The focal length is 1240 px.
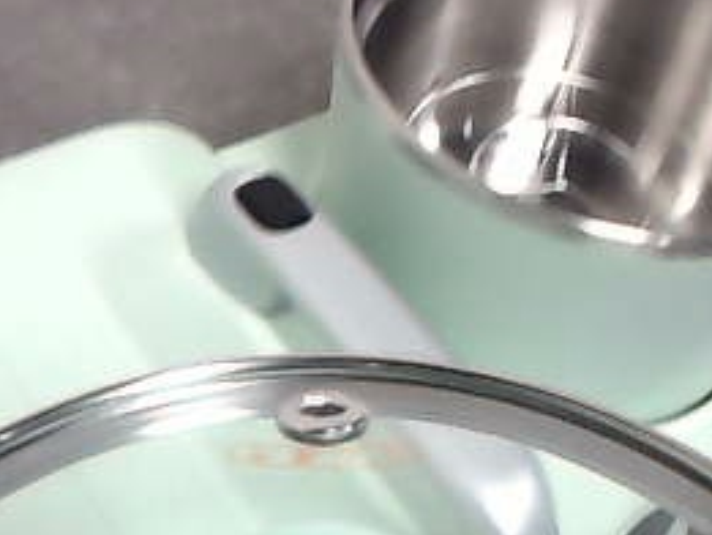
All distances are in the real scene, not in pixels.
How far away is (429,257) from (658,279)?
62mm

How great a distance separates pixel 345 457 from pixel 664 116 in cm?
17.8

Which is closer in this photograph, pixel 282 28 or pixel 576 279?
pixel 576 279

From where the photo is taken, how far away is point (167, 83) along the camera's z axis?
0.548 m

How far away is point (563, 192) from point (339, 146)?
9.5cm

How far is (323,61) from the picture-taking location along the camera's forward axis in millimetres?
573

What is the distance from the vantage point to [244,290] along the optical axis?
0.350 m

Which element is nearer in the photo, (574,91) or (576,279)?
(576,279)

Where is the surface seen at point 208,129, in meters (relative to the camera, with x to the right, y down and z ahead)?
(-0.063, -0.058, 0.530)

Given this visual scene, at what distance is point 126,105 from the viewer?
1.751 ft

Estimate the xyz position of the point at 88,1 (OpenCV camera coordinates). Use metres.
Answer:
(-0.123, -0.122, 0.579)

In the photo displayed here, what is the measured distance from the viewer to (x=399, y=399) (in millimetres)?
190

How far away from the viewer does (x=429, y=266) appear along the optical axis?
1.138ft

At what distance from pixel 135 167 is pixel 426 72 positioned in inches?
3.93

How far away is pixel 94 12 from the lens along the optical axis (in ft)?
1.881

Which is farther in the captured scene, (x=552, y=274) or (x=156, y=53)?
(x=156, y=53)

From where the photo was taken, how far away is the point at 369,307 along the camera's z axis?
0.309 m
